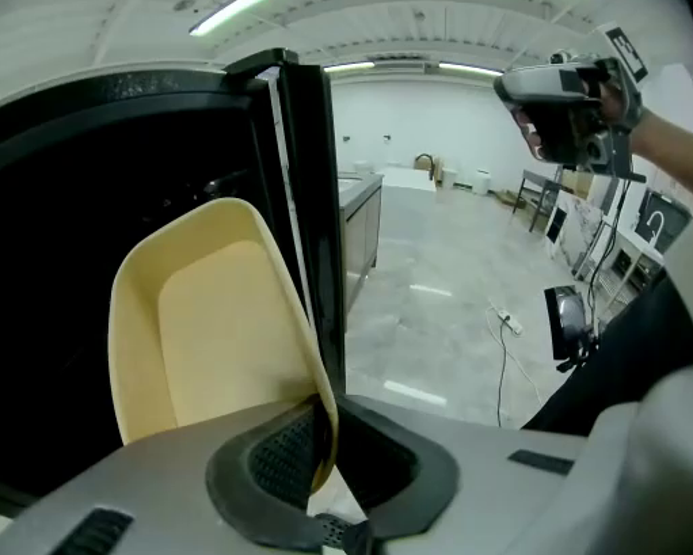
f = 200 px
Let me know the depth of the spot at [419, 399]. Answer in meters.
0.897 meters
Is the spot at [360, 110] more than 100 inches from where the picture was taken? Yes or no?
yes
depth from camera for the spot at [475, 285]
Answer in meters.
1.605 meters
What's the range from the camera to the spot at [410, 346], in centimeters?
114.6 centimeters
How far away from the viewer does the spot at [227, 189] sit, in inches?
7.3 inches
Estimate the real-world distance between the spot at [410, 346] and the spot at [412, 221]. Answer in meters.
1.376 meters
